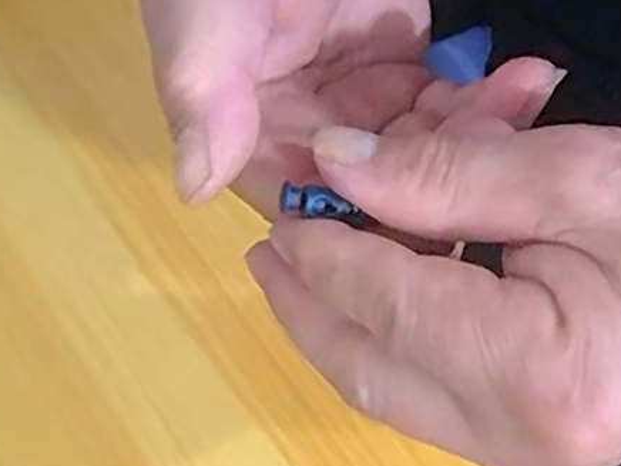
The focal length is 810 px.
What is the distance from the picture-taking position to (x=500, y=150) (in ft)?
0.56

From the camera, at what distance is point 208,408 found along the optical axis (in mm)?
356

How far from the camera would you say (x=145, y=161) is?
40.0cm

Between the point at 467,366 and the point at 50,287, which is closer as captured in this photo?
the point at 467,366

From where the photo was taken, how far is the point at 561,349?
14.9 centimetres

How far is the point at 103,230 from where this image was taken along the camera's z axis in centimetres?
39.2

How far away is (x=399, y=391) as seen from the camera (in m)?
0.18

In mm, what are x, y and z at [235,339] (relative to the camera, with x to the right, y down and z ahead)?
(-33, 48, 363)

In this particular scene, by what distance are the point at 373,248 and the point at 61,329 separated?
0.805 ft

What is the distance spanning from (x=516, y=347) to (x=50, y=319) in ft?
0.92

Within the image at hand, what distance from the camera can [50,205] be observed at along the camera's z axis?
400mm

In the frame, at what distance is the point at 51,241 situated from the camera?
395 millimetres

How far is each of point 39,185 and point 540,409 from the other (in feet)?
1.03

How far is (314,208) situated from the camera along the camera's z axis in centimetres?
18.7

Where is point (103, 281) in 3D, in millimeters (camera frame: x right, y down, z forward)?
(-95, 23, 383)

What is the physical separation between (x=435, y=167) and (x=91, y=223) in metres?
0.26

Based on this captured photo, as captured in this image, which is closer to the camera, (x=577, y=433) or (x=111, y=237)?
(x=577, y=433)

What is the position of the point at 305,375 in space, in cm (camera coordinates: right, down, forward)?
(-0.2, 6.3, 35.5)

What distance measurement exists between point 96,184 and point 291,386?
0.14m

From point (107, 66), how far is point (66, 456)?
0.19 metres
